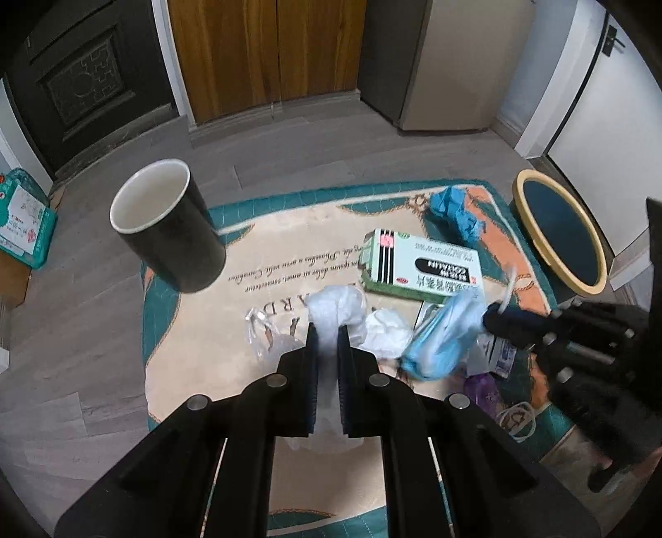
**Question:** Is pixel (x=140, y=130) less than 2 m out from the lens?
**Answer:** yes

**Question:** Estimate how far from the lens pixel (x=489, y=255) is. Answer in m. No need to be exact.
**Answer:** Around 0.28 m.

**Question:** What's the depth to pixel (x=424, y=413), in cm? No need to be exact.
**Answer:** 7 cm or so.

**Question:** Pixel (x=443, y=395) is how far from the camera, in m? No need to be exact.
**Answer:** Depth: 0.21 m.

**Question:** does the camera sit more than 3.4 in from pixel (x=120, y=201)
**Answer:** yes

